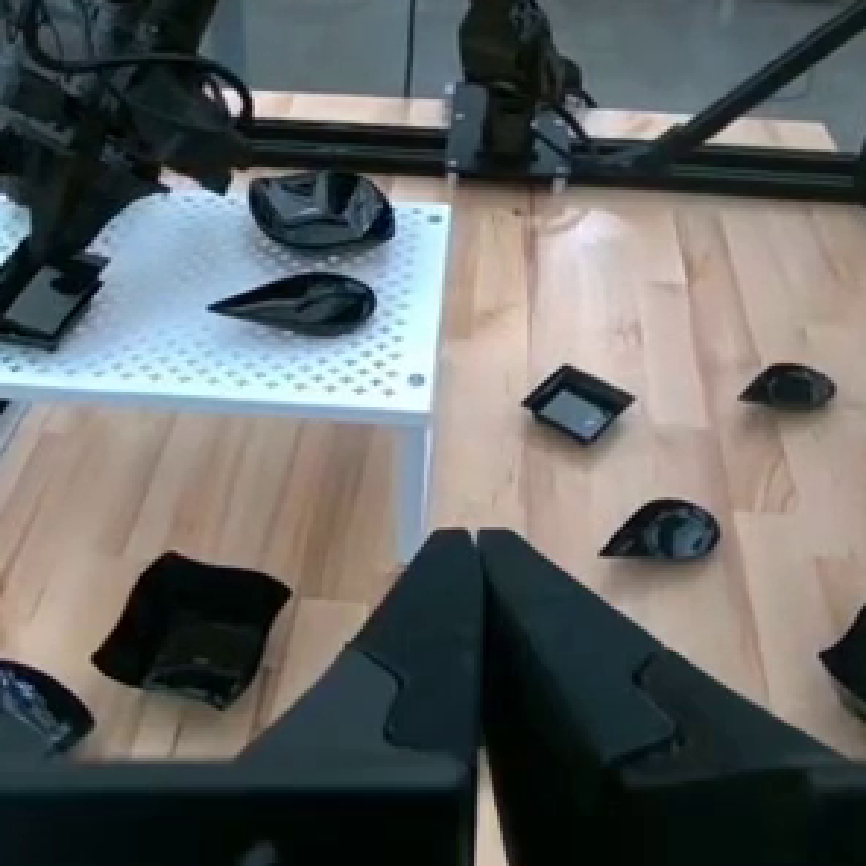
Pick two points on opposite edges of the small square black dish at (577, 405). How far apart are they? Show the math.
Real span: about 5.6 cm
Opposite edges: (542, 387), (610, 421)
Span in the image = sqrt((610 - 542)^2 + (421 - 387)^2) = 76 px
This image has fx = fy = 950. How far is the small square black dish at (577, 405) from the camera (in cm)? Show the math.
Distance from the camera = focal length * real span / span in the image = 950 * 5.6 / 76 = 70.0 cm
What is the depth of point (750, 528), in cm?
61.7
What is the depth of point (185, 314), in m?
0.553
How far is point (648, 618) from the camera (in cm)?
56.4
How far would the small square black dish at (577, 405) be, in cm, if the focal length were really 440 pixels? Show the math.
Distance from the camera = focal length * real span / span in the image = 440 * 5.6 / 76 = 32.4 cm
